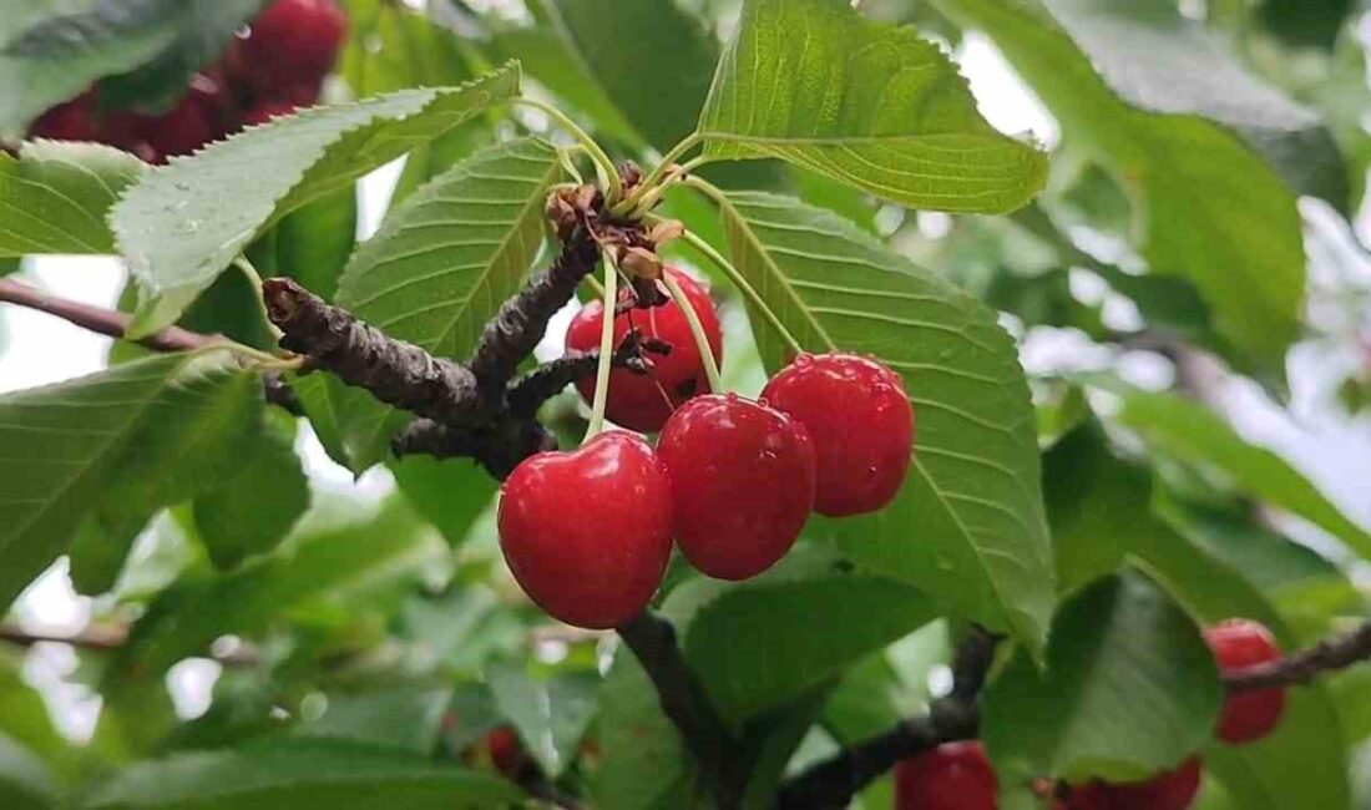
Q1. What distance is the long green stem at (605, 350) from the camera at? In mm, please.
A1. around 283 millimetres

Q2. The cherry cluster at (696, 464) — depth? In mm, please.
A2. around 277 millimetres

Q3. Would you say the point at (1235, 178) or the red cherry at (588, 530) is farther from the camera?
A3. the point at (1235, 178)

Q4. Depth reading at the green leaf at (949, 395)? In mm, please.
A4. around 329 millimetres

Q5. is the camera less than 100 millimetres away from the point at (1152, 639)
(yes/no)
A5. no

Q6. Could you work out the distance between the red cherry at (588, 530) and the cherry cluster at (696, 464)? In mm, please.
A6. around 19 millimetres

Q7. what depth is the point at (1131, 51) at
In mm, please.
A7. around 366 millimetres

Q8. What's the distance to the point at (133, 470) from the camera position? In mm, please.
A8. around 321 millimetres

